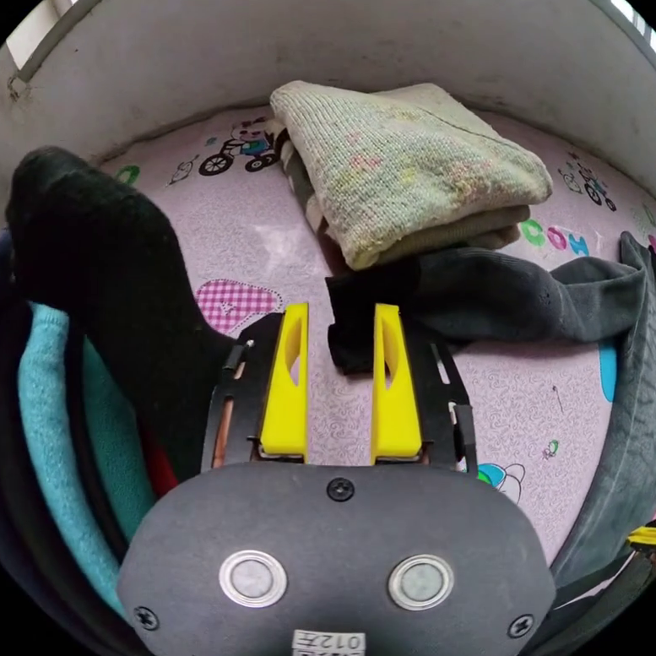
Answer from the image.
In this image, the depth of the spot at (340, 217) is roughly 16.0cm.
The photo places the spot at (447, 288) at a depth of 18.3cm.
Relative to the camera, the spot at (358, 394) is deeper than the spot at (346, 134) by 7.6cm.
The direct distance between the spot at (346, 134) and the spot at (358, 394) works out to 23.4cm.
